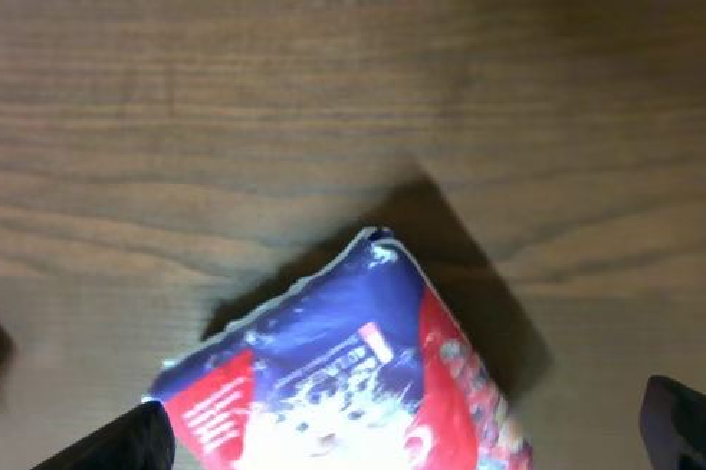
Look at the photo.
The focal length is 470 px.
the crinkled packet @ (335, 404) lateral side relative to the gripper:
left
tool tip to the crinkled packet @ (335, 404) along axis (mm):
69
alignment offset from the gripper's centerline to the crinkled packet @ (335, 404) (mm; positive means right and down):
(-22, 56)
